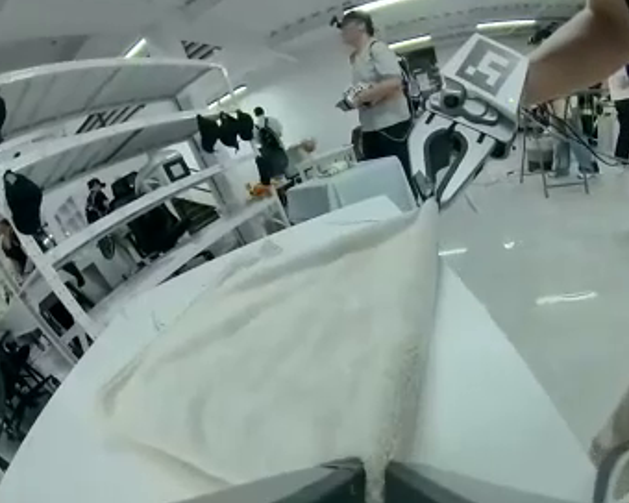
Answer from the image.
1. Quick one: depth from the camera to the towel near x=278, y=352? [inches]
8.4 in
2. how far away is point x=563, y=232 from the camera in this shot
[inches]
64.8 in
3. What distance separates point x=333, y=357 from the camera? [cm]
18.1 cm
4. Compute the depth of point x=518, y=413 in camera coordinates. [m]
0.096 m
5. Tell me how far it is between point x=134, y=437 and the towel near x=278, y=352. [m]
0.151 m
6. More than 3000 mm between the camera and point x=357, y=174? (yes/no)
no
